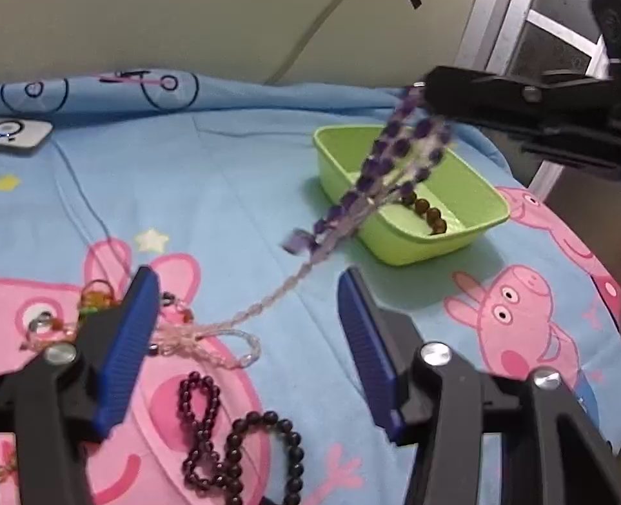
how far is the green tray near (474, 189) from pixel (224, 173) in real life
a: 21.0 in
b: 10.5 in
b
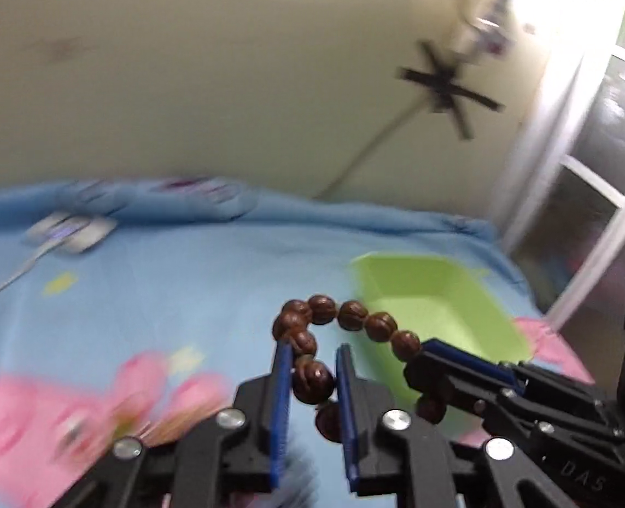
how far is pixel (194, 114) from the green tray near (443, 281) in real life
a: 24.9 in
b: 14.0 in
b
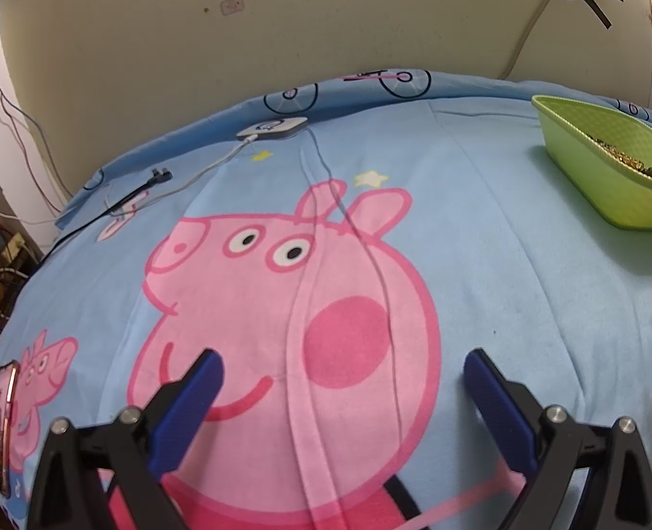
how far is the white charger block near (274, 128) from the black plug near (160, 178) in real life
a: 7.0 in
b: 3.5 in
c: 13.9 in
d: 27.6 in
a
